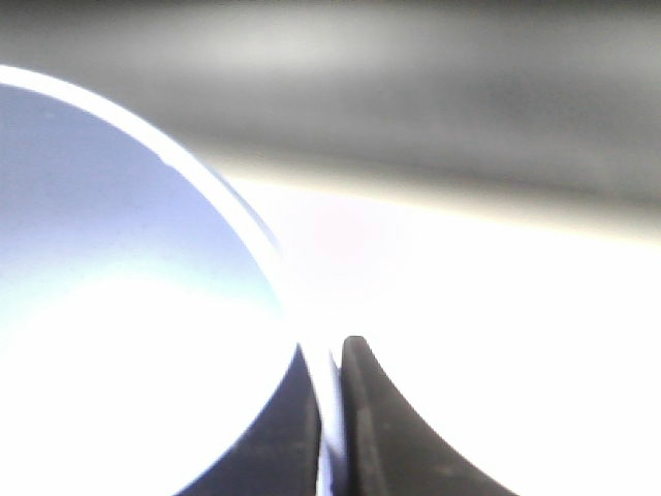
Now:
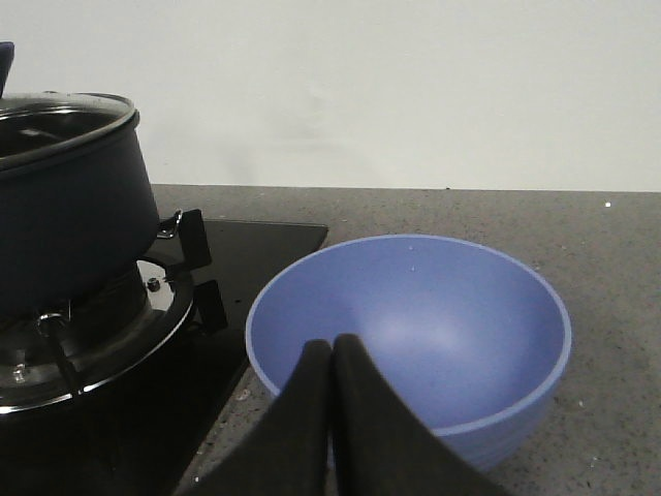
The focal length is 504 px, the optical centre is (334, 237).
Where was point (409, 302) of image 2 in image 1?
out of view
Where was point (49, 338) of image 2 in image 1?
out of view
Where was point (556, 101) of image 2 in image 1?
out of view
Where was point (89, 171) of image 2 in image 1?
out of view
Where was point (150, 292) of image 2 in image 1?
out of view
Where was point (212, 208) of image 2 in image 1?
out of view
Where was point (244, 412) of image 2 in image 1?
out of view
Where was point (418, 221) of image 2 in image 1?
out of view
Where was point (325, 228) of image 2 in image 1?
out of view
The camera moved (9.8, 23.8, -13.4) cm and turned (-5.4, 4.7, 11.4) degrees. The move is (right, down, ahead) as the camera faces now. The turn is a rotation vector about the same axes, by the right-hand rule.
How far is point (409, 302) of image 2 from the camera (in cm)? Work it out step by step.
Same point in image 1: out of view, so can't triangulate
Depth ≈ 31.2 cm
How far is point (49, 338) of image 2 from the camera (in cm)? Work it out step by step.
Same point in image 1: out of view, so can't triangulate
Depth ≈ 28.4 cm
